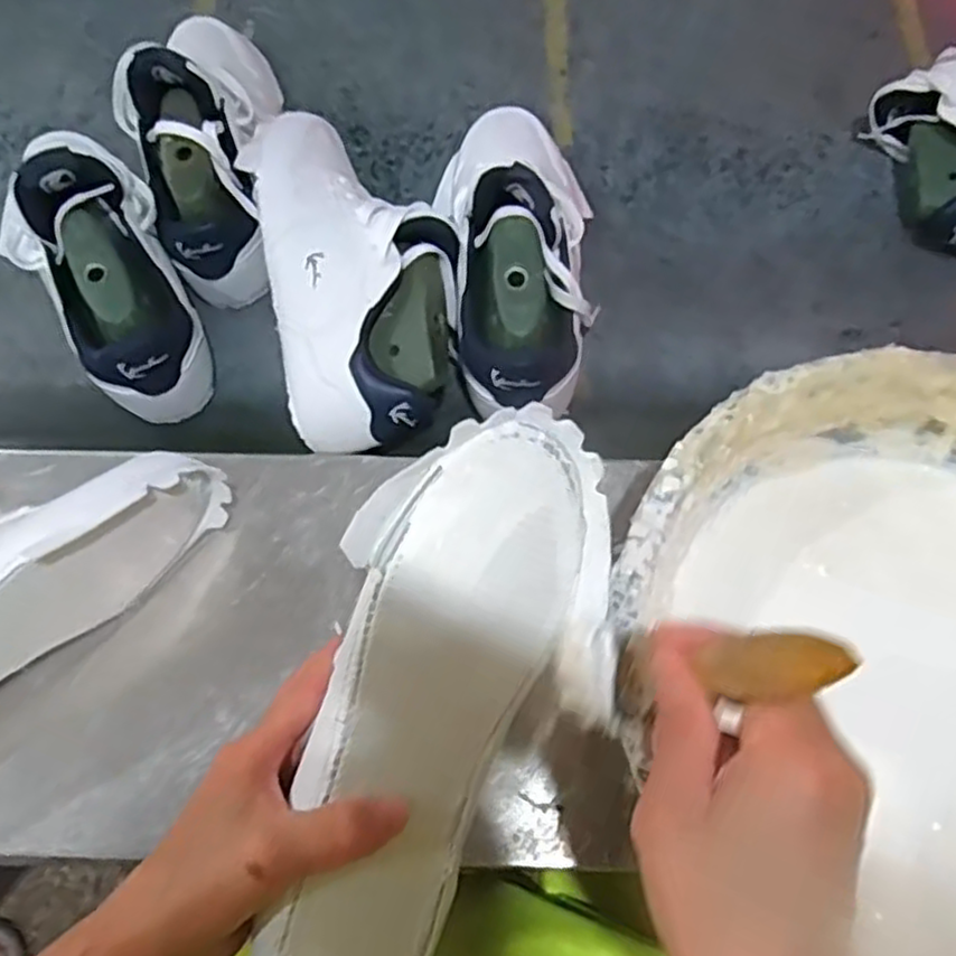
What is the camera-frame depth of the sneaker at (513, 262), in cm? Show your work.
Edges: (511, 106), (515, 408)
Real size across the line of sight ≈ 20.9 cm
Size in pixels = √((515 - 511)² + (408 - 106)²) = 302 px
Focal length ≈ 790 px
Distance from the camera = focal length · real size / size in pixels = 790 · 20.9 / 302 = 54.7 cm
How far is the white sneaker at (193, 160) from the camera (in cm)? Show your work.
Edges: (173, 29), (267, 291)
Real size across the line of sight ≈ 21.0 cm
Size in pixels = √((267 - 173)² + (291 - 29)²) = 278 px
Distance from the camera = focal length · real size / size in pixels = 790 · 21.0 / 278 = 59.7 cm
